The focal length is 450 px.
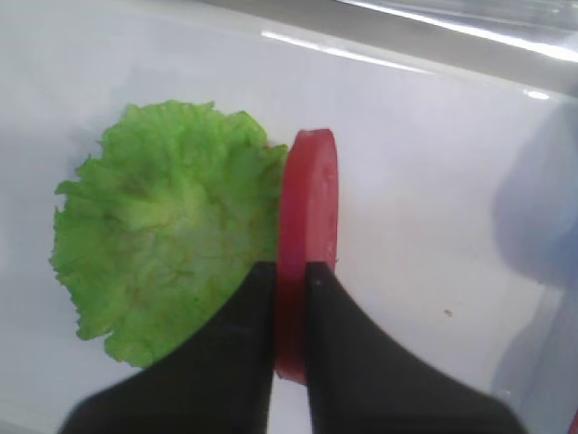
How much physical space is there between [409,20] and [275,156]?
0.265 feet

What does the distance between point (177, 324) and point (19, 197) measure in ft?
0.329

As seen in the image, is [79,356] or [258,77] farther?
[79,356]

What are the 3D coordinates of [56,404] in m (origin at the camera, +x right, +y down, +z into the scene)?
(-0.123, 0.099, 0.244)

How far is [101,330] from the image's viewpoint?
0.732 feet

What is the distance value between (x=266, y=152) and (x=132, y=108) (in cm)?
6.7

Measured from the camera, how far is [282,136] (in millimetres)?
204

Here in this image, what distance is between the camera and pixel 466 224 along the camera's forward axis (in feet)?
0.665

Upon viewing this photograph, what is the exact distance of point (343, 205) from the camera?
0.207 metres

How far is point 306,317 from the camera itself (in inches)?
4.17

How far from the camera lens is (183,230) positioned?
0.723 ft

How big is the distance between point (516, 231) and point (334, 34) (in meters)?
0.117

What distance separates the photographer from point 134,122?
0.699ft

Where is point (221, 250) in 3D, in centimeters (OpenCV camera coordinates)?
(-3.2, 1.6, 21.8)

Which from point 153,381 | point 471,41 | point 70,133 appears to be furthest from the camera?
point 70,133

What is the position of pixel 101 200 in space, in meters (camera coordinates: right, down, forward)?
(-0.091, -0.008, 0.222)

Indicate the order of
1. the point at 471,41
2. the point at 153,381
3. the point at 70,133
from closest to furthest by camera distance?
the point at 153,381
the point at 471,41
the point at 70,133

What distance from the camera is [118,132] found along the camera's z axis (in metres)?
0.215

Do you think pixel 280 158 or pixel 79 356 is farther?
pixel 79 356

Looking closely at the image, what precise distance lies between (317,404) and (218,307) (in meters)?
0.133

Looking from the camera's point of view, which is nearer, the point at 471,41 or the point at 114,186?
the point at 471,41

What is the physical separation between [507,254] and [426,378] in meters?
0.158

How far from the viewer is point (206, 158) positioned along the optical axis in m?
0.213
